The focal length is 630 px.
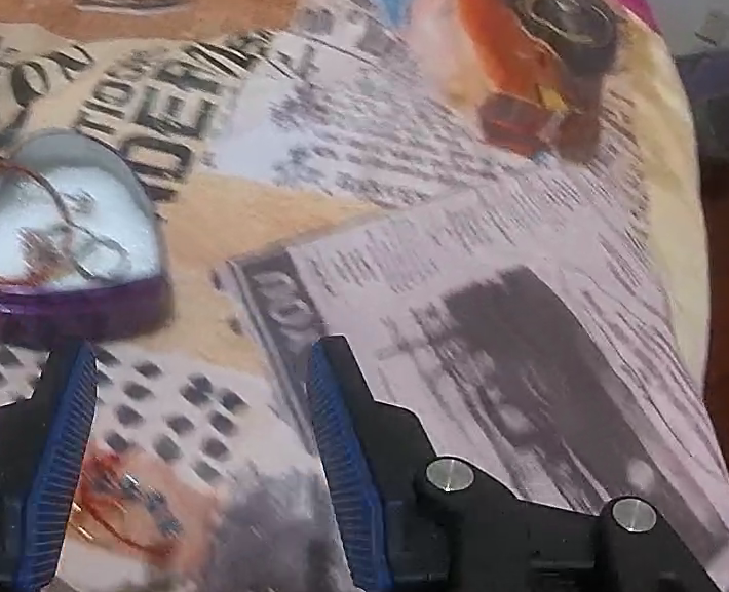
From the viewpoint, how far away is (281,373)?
0.244 m

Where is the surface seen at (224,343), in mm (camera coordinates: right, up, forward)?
(-55, -19, 249)

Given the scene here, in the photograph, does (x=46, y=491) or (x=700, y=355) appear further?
(x=700, y=355)

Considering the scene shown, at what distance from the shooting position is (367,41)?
48.3cm

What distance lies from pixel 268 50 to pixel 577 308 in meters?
0.287

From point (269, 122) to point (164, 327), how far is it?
0.137 m

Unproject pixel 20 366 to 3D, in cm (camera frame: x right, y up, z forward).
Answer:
(-13.0, -3.1, 21.8)

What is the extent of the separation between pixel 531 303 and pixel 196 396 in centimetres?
15.7

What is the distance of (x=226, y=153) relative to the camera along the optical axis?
1.037ft

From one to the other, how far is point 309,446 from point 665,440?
151 mm

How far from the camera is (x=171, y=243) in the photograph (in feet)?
0.909

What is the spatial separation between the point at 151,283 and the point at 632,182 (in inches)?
17.60

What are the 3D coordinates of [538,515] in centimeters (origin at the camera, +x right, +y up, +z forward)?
(2.5, -3.1, 8.3)

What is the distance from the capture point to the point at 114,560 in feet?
0.593

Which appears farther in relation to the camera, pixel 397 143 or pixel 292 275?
pixel 397 143

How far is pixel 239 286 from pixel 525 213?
16.0cm

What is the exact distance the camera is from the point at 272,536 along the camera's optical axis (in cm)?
20.3

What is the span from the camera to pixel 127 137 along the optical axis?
0.311 metres

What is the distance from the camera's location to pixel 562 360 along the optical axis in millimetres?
271

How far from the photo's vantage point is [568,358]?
0.895 ft

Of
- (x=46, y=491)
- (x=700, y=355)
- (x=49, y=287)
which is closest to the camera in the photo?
(x=46, y=491)

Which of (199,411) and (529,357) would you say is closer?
(199,411)

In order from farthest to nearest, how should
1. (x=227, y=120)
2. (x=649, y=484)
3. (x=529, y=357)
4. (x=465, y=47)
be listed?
(x=465, y=47), (x=227, y=120), (x=529, y=357), (x=649, y=484)
